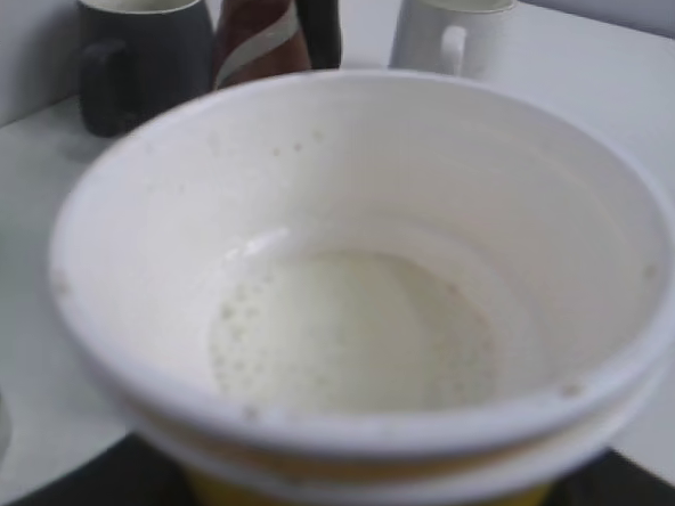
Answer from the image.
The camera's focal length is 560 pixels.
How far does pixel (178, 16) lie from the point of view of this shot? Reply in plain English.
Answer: Pixel (178, 16) appears at a camera distance of 341 mm.
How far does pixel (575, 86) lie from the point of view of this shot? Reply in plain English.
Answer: Pixel (575, 86) appears at a camera distance of 485 mm.
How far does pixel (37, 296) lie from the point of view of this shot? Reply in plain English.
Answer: Pixel (37, 296) appears at a camera distance of 270 mm.
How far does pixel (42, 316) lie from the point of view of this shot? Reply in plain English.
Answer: Pixel (42, 316) appears at a camera distance of 261 mm.
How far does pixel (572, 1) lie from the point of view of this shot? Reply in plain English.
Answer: Pixel (572, 1) appears at a camera distance of 658 mm.
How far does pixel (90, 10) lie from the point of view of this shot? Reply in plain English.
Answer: Pixel (90, 10) appears at a camera distance of 336 mm.
